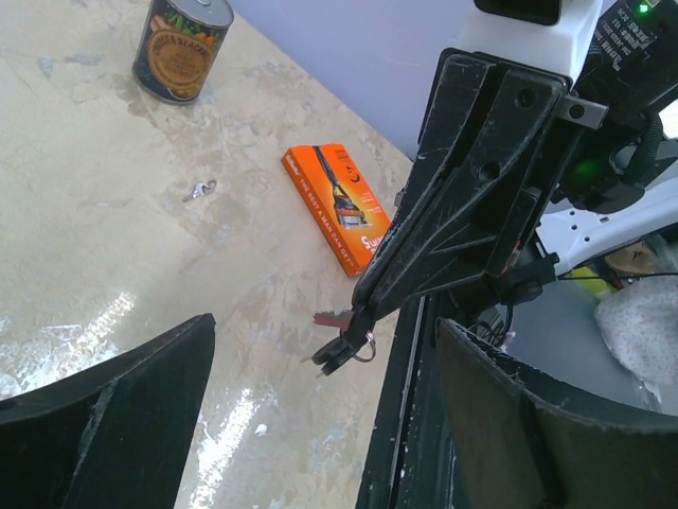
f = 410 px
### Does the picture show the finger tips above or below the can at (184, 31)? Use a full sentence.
In the picture, the finger tips are below the can at (184, 31).

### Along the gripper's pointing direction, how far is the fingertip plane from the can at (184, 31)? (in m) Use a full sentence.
Moving straight along its axis, the tool tip reaches the level of the can at (184, 31) after 0.343 meters.

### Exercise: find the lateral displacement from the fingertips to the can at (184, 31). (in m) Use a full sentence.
With respect to the gripper tips, the lateral displacement of the can at (184, 31) is 0.143 meters left.

